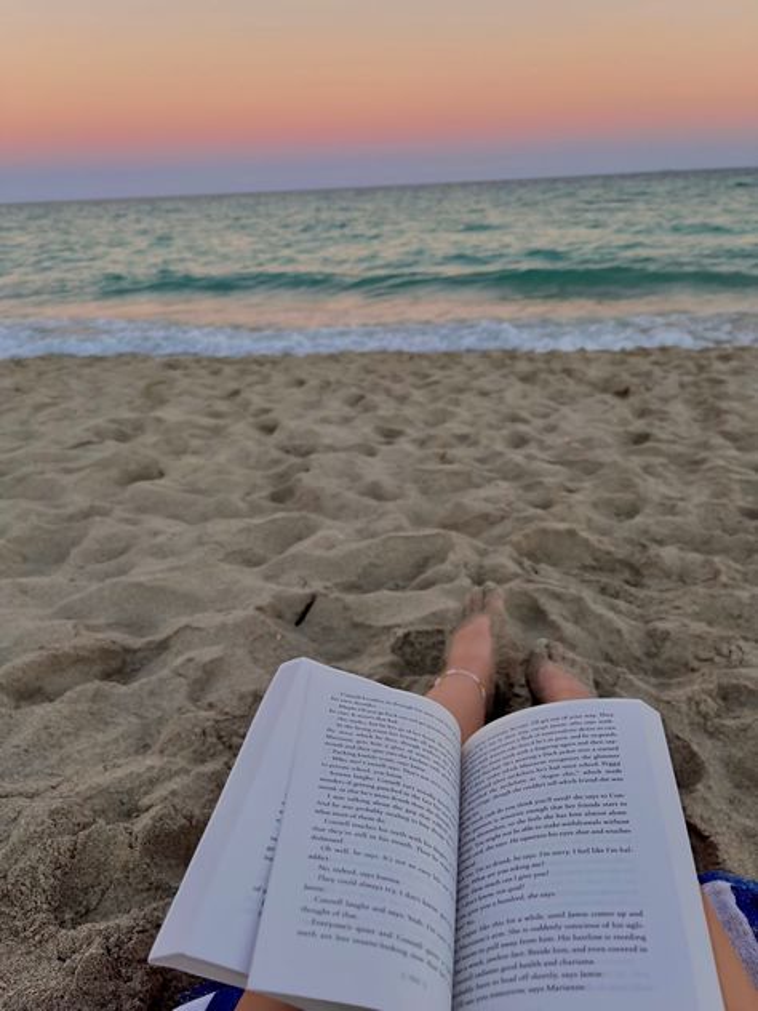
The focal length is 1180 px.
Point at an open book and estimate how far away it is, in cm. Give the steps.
Pixel: (443, 861)
Endpoints: (199, 847), (693, 875)
Size in pixels = √((693 − 199)² + (875 − 847)²) = 495 px
Real size ≈ 22.5 cm
Distance = focal length × real size ÷ size in pixels = 1180 × 22.5 ÷ 495 = 53.6 cm
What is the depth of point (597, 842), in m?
0.544
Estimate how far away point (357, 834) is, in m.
0.542
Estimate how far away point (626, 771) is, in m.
0.579
